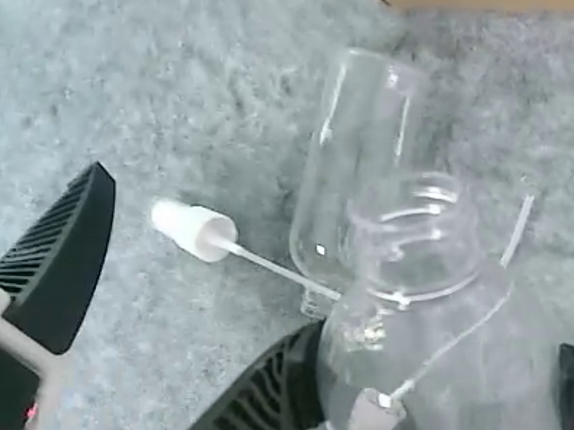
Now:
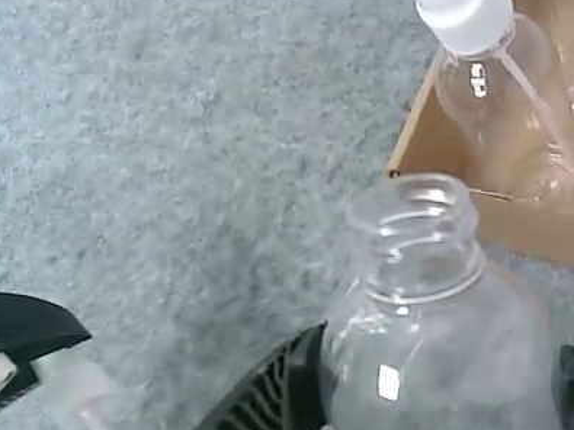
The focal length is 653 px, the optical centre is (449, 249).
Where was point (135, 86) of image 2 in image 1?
out of view
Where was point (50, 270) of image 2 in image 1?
[29, 133]
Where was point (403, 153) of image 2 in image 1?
out of view
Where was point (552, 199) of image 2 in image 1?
out of view
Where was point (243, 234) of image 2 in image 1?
[209, 55]
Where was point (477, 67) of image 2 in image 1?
out of view
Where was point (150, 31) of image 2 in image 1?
out of view
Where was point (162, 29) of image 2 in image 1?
out of view
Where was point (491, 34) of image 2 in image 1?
out of view
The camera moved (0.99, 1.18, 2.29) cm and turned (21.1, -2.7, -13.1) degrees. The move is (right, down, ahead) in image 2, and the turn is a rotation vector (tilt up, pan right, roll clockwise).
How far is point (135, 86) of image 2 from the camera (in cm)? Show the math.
Match in image 1: out of view, so can't triangulate
Depth by eye ≈ 42.5 cm
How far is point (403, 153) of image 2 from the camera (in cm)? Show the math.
Match in image 1: out of view, so can't triangulate
Depth by eye ≈ 25.5 cm
